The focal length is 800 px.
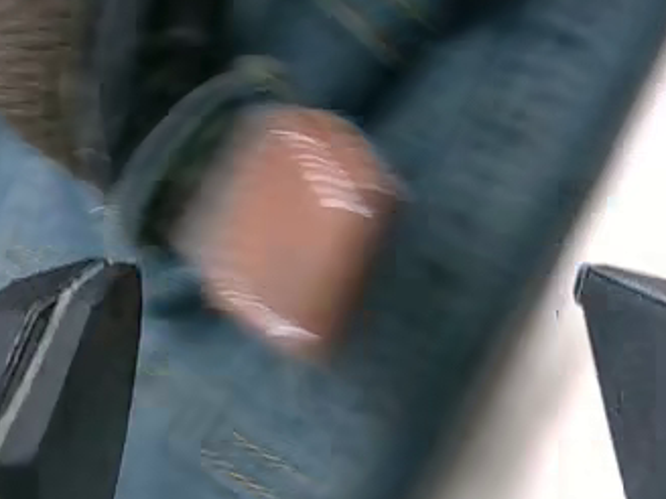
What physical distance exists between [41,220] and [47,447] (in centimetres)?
15.6

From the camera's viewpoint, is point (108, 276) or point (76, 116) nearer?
point (108, 276)

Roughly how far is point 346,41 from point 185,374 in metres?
0.066

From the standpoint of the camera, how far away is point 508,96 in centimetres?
12.9

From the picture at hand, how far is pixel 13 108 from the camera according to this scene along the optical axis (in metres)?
0.151

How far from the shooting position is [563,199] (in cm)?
11.9

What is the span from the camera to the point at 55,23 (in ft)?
0.474

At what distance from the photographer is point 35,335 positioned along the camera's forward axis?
74 millimetres

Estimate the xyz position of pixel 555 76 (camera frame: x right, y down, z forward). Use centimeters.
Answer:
(3.4, -2.7, 12.7)

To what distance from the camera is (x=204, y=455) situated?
0.141 meters

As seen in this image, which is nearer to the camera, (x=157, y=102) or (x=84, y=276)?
(x=84, y=276)

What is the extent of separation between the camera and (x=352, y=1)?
142 millimetres

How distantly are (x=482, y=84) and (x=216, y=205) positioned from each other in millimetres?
55

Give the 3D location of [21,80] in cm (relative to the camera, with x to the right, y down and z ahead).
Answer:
(-5.9, -3.2, 14.8)

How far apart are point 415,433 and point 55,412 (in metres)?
0.065

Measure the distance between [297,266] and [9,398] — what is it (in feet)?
0.213

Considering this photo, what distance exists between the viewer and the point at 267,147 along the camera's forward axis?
14.4 centimetres

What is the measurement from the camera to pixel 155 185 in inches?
5.55

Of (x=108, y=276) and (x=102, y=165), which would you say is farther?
(x=102, y=165)

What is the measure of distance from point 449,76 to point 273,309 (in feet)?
0.159

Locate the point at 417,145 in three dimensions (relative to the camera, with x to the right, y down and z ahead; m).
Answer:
(0.014, -0.017, 0.133)
